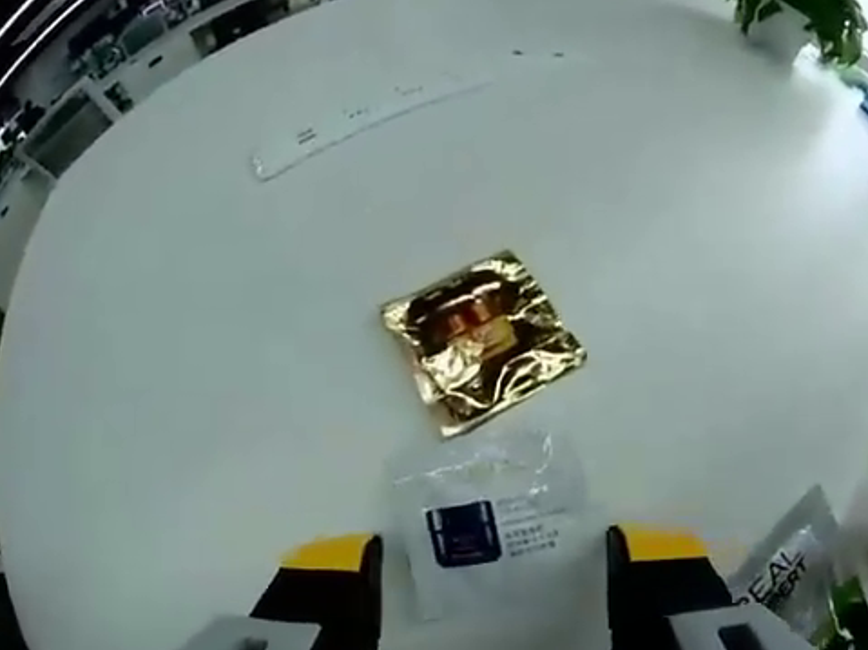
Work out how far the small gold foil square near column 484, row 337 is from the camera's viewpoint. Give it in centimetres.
15.1 centimetres.

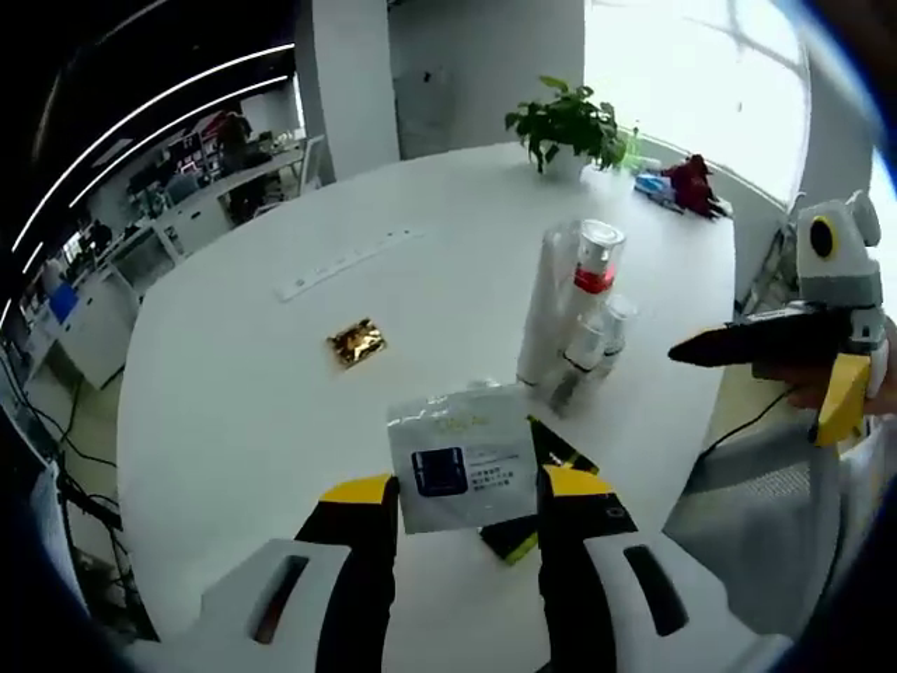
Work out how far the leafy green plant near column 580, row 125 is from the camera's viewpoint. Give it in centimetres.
63.1 centimetres.

